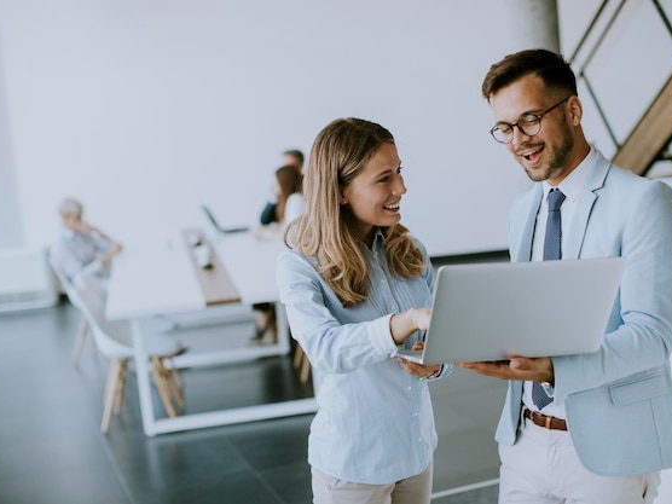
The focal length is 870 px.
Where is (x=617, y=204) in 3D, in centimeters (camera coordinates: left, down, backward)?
(-60, -10, -184)

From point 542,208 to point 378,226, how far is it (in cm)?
42

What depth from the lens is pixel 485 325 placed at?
1707mm

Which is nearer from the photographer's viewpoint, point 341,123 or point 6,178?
point 341,123

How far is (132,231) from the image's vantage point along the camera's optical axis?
9.50 metres

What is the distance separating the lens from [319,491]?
7.11 ft

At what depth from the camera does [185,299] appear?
16.6 feet

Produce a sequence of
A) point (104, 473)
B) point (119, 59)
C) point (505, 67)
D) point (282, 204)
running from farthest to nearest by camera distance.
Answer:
point (119, 59), point (282, 204), point (104, 473), point (505, 67)

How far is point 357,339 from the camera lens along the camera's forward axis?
75.9 inches

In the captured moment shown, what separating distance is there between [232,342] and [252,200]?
2.80 meters

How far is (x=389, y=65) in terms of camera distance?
9.89m

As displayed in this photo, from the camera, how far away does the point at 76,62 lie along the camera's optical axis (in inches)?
364

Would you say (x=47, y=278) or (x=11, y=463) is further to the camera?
(x=47, y=278)

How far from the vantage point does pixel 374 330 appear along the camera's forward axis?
1.91 meters

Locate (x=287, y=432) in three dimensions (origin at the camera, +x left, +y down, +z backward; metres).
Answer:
(0.29, 1.07, -5.13)

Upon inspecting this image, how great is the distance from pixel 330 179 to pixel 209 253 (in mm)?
4464

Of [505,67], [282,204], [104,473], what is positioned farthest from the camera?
[282,204]

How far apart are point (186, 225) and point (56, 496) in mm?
5455

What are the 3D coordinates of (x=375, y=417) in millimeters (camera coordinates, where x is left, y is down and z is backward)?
(-96, 404, -2113)

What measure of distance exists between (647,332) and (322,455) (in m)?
0.85

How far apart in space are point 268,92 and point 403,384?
25.7ft

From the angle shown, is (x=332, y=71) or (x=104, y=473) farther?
(x=332, y=71)

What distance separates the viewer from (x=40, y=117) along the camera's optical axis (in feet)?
30.5
